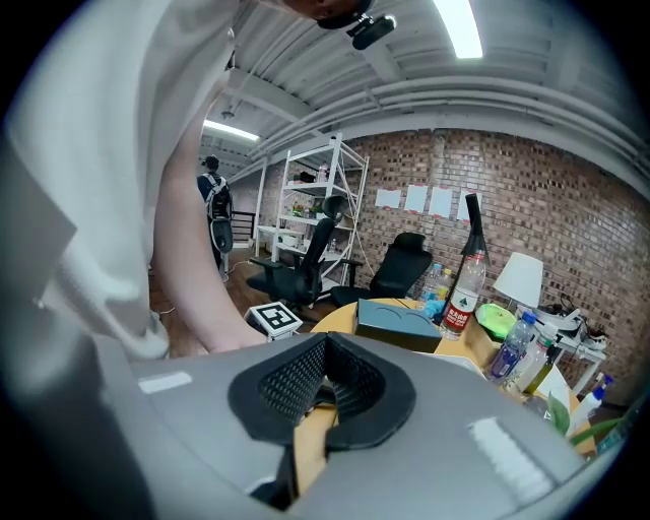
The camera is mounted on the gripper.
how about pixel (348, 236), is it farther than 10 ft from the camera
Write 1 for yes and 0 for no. 0
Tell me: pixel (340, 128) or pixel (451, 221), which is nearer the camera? pixel (451, 221)
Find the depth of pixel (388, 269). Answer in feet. about 4.6 ft
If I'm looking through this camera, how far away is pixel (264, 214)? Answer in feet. about 12.4 ft
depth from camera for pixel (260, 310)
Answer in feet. about 0.7 ft
